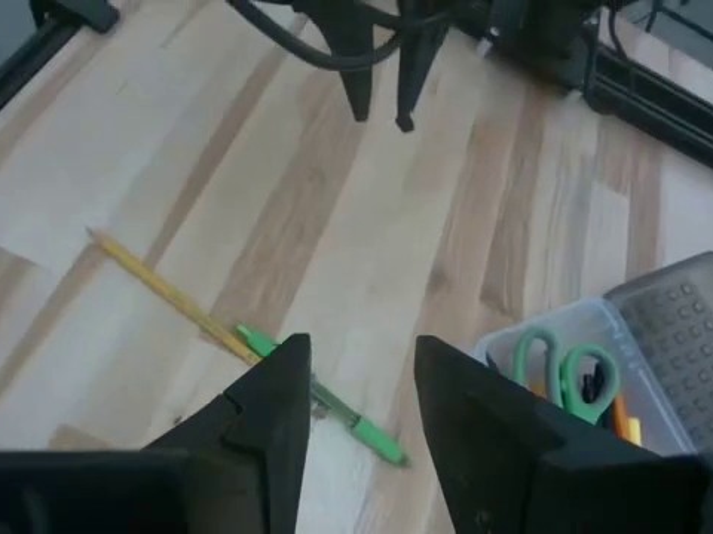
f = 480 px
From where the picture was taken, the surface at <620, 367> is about 14.5 in away.
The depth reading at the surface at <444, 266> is 15.0 in.
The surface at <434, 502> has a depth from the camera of 12.1 in.
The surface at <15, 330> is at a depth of 10.1 in.
